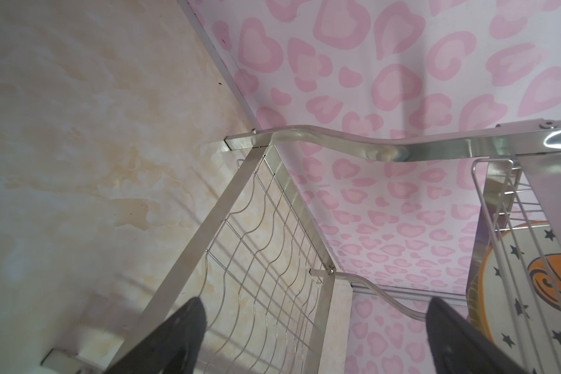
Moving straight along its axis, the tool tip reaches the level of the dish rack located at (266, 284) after 0.223 metres.
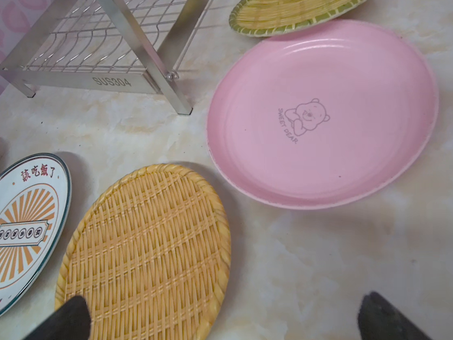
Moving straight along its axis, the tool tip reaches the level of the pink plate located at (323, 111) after 0.195 metres.
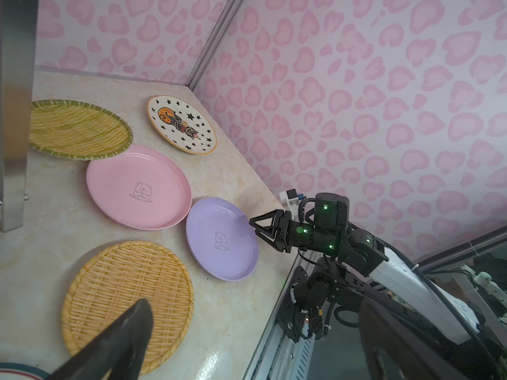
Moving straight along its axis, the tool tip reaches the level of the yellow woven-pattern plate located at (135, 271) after 0.192 metres.
